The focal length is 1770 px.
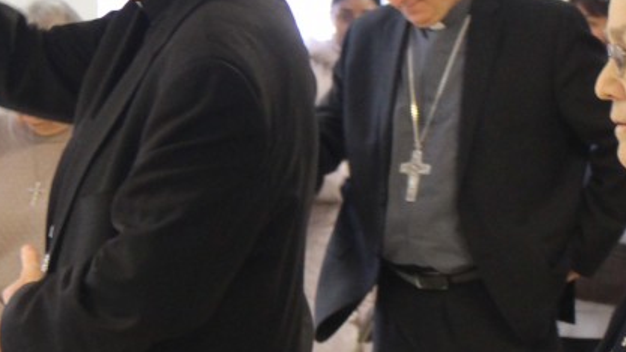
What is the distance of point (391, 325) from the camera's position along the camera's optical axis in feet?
13.2

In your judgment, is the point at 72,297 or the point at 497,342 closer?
the point at 72,297

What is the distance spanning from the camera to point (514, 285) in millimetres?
3871

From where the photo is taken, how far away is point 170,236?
2270mm

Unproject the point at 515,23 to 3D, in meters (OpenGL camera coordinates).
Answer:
(0.46, 0.34, -4.04)

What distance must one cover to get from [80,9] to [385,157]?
3328 mm

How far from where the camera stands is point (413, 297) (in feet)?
13.0

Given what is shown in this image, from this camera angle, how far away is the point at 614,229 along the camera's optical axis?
3.97 meters

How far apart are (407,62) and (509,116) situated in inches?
11.8

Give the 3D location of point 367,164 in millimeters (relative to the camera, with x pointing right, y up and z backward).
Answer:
(125, 26, -4121)

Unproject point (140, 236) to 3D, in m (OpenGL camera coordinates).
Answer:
(-0.22, -0.08, -2.27)

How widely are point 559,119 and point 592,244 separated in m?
0.29

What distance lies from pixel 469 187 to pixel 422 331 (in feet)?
1.10

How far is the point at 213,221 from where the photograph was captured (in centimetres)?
230

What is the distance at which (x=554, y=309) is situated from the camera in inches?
155

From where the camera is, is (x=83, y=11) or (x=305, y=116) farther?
(x=83, y=11)

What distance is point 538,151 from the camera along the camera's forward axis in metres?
3.99

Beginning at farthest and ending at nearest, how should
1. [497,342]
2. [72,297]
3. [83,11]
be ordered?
1. [83,11]
2. [497,342]
3. [72,297]

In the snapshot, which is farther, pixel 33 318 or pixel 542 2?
pixel 542 2

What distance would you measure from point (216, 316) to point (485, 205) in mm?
1613

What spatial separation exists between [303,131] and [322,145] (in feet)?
6.08

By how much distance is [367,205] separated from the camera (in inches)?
161

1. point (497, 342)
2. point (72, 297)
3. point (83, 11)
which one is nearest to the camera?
point (72, 297)
